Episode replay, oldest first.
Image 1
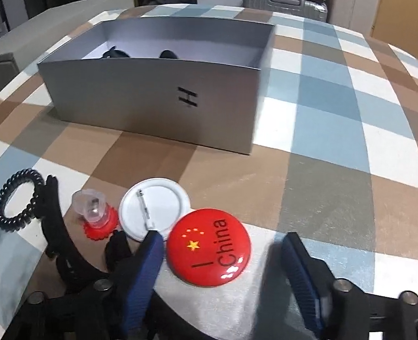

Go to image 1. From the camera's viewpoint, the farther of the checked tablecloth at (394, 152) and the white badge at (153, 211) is the checked tablecloth.
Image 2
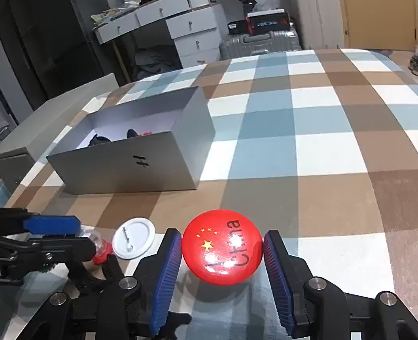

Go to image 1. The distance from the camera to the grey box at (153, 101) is 0.152 metres.
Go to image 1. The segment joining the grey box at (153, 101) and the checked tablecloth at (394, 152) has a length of 0.196 metres.
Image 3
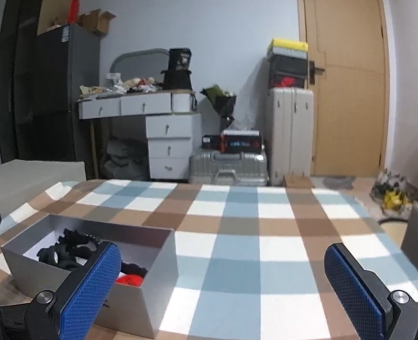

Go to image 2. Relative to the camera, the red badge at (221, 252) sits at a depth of 0.116 metres.
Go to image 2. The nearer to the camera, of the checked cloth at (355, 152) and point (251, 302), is point (251, 302).
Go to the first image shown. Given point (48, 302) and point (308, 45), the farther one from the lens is point (308, 45).
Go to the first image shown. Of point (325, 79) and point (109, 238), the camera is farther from point (325, 79).
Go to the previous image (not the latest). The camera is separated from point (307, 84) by 0.335 metres.
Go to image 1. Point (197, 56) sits 0.217 metres from the camera.
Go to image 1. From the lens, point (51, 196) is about 0.135 metres away.
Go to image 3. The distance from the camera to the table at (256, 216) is 0.417 metres.
